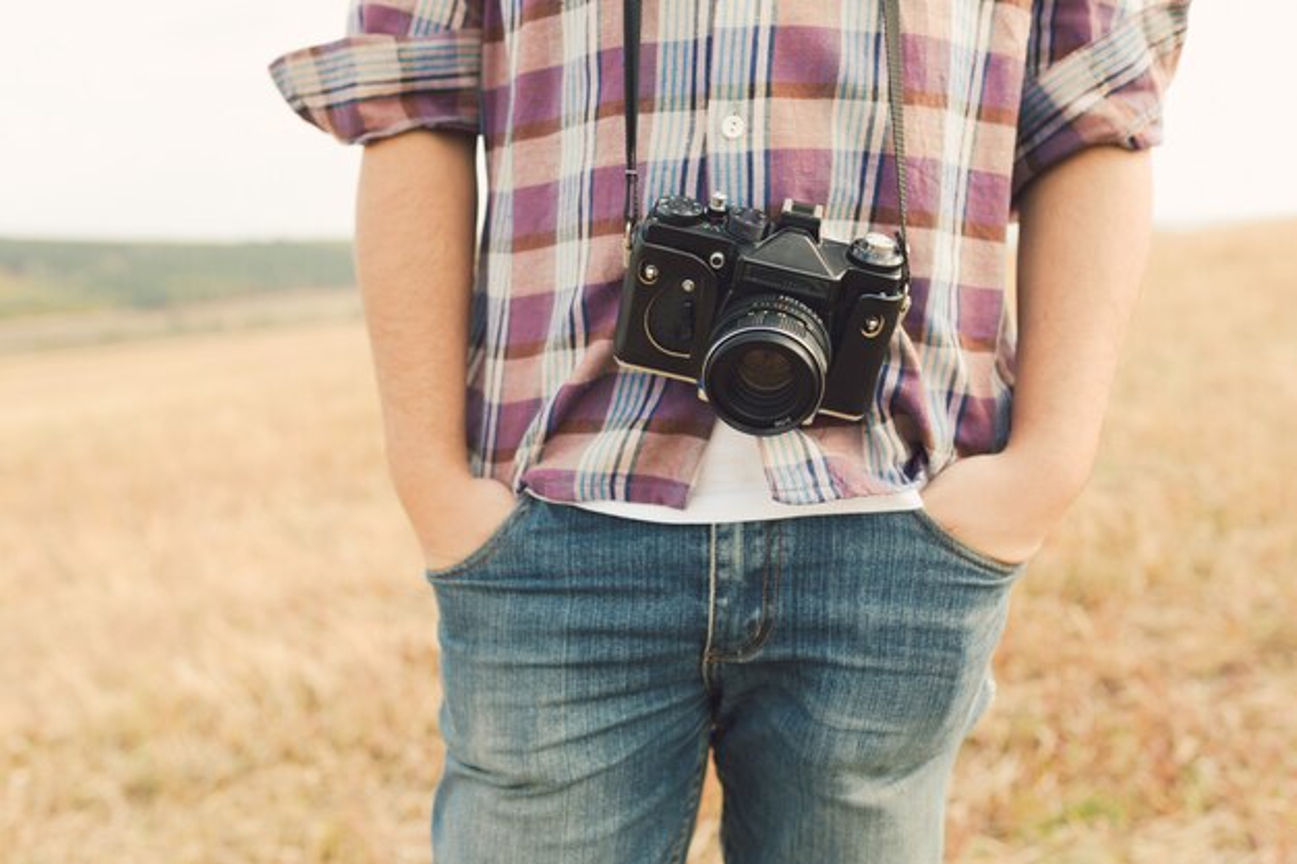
Prompt: What is the depth value of the camera lens? In centimeters, please.
Response: The camera is 86.4 centimetres from the camera lens.

Prompt: Guess how far the jean pocket at <964, 548> is from the lens. In centimeters, please.
Response: The jean pocket at <964, 548> sits about 92.1 centimetres away.

Prompt: distance camera pixel <999, 533>
In centimeters, please.
Response: Pixel <999, 533> sits about 92.7 centimetres away.

Prompt: Could you estimate how far pixel <788, 54> is from the camera? In centimeters, please.
Response: 89.7 centimetres, roughly.

Prompt: Range to pixel <908, 382>? In centimeters, please.
Response: The depth is 91.7 centimetres.

